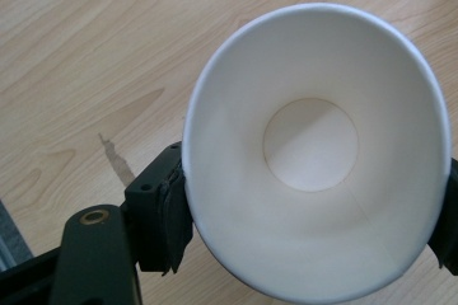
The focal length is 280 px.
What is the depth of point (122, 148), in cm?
18.5
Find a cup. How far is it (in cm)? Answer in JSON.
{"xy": [316, 158], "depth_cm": 13.5}
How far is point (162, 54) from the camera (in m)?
0.196
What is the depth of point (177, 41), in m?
0.198
